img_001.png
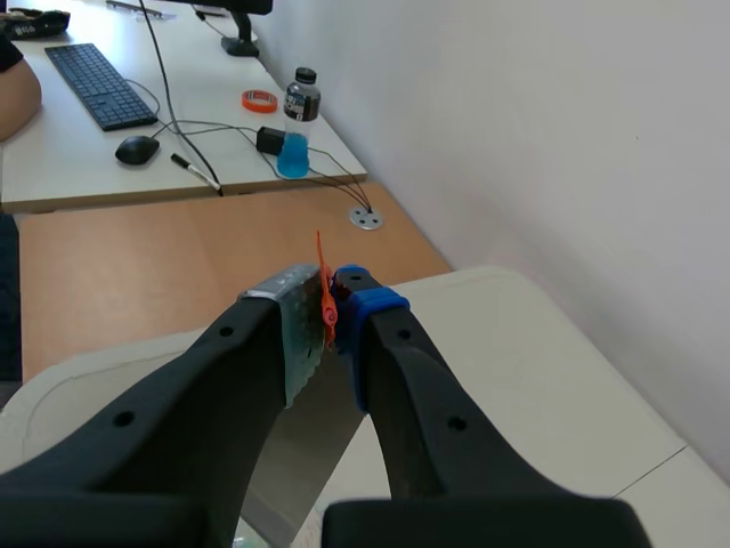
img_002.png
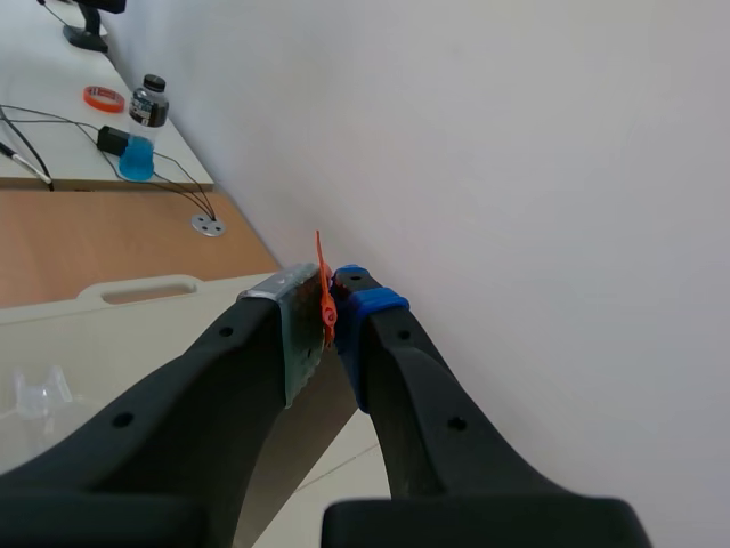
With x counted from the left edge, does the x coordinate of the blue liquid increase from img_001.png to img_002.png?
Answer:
No
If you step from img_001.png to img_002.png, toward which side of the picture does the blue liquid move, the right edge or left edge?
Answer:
Left edge
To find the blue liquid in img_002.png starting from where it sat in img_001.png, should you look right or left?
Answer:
Left
